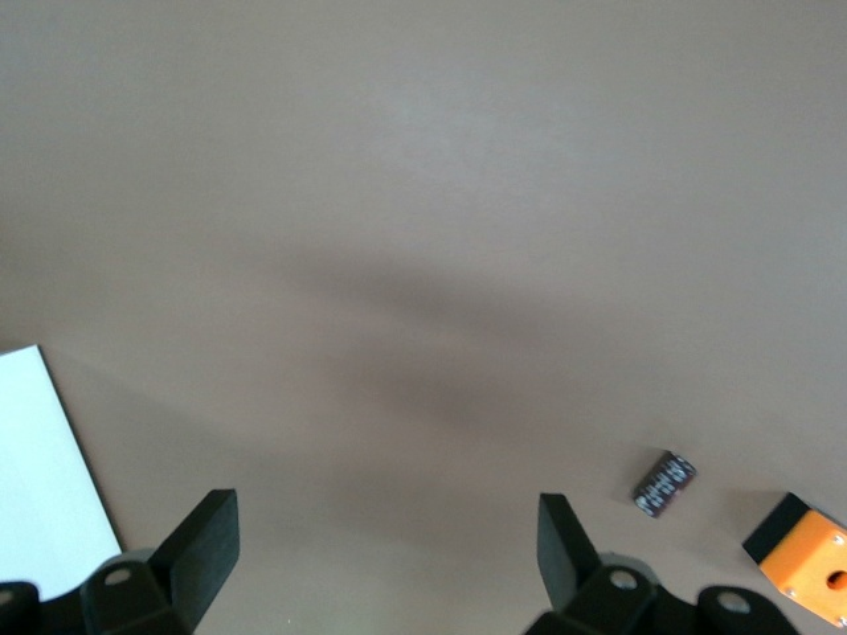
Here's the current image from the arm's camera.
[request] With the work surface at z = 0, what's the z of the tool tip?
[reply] approx. 32.9 cm
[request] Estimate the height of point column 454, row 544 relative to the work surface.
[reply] approx. 0.0 cm
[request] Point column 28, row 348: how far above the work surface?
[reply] approx. 1.8 cm
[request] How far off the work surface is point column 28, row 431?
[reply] approx. 5.2 cm
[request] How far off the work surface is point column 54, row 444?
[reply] approx. 3.0 cm
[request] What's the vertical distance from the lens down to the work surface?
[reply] approx. 47.5 cm
